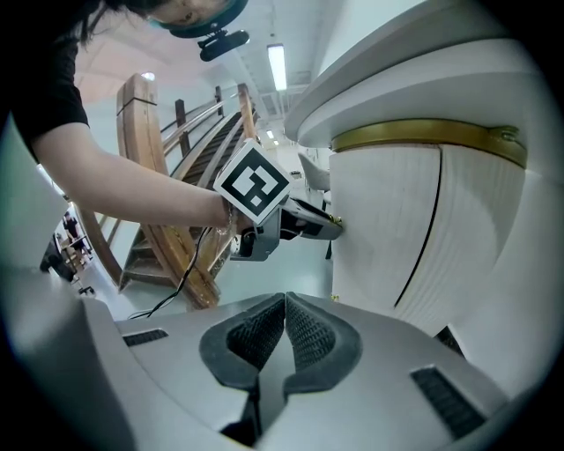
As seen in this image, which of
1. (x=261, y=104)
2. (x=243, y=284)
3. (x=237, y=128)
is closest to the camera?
(x=243, y=284)

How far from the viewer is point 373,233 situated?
0.171 meters

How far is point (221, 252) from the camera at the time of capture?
121.0cm

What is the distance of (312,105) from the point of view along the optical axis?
0.104m

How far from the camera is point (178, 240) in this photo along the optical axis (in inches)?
21.81

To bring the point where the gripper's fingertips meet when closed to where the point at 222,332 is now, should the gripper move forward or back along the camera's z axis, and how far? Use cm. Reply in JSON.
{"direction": "back", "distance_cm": 5.9}

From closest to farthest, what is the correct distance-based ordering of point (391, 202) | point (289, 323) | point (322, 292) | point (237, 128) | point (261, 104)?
point (289, 323) < point (391, 202) < point (322, 292) < point (237, 128) < point (261, 104)

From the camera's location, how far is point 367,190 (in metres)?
0.158

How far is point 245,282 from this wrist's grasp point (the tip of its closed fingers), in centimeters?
101.9

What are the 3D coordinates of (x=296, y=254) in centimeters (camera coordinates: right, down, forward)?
(10.1, 26.1, 118.3)

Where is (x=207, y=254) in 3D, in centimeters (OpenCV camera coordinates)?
(-64.4, 24.1, 100.4)

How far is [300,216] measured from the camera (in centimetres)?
16.4

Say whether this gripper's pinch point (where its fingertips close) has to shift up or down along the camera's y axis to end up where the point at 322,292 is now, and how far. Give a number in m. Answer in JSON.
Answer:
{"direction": "down", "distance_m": 0.369}

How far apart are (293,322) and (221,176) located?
0.453 feet

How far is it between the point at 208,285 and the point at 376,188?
93.2cm

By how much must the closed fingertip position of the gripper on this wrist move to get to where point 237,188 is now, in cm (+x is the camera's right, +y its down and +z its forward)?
(-3.9, -8.8, 1.7)

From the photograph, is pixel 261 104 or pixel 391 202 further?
pixel 261 104

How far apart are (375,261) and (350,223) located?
7.3cm

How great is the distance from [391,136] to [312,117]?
0.294 feet

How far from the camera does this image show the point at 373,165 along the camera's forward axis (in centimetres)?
13.7

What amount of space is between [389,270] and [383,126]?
18.7 centimetres

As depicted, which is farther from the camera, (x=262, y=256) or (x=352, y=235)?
(x=352, y=235)

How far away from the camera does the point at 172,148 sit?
187.9cm

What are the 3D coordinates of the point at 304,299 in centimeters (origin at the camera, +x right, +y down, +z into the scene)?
(1.3, 5.3, 8.6)

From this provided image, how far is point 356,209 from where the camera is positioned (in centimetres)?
18.8

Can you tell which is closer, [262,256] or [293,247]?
[262,256]

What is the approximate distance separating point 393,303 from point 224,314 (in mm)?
247
